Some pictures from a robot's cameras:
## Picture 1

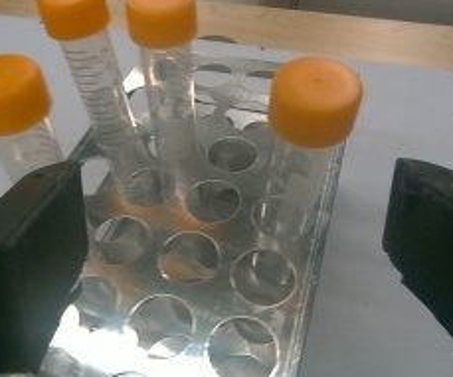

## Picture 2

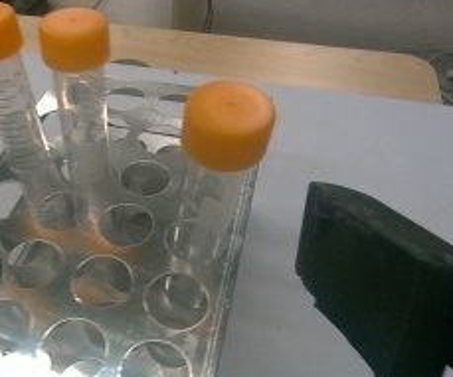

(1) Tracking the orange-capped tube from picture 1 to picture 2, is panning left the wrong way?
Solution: No
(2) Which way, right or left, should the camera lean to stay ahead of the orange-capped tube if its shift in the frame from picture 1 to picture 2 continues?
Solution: Left
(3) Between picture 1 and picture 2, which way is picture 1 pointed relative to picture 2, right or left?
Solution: Left
